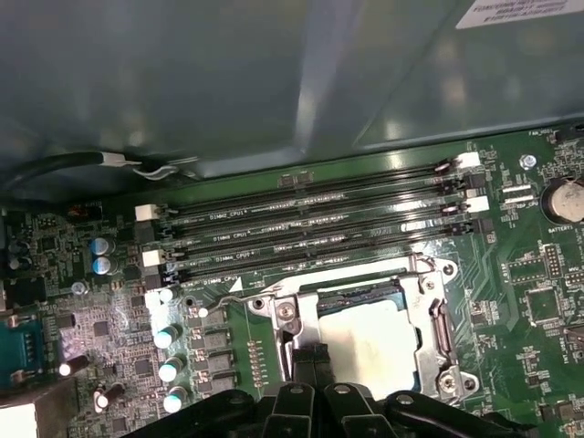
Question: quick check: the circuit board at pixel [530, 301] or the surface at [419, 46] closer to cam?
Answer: The surface at [419, 46]

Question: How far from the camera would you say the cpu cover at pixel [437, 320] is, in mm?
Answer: 170 mm

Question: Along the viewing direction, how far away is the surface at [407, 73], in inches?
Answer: 3.9 in

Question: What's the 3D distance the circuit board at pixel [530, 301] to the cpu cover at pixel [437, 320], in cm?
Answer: 5.2 cm

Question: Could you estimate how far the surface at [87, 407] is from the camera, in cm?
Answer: 16.7 cm

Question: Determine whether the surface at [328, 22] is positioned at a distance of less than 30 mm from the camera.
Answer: No

